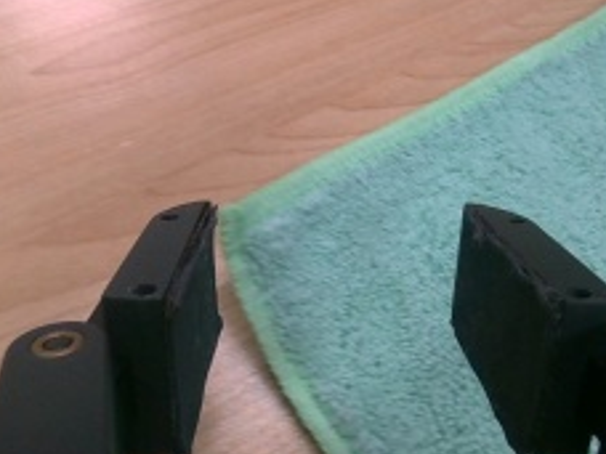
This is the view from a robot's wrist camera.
In camera coordinates, pixel x=314, y=11 has a depth of 20 centimeters.
Of pixel x=35, y=274 and pixel x=479, y=317, the camera is closer to pixel x=479, y=317.
Looking at pixel x=99, y=229 and pixel x=556, y=118, the one further back is pixel x=556, y=118.
The distance between the camera and pixel x=184, y=49 comes out to 19 centimeters.
A straight line from pixel x=184, y=49 to pixel x=314, y=11 would be 5 centimeters long.
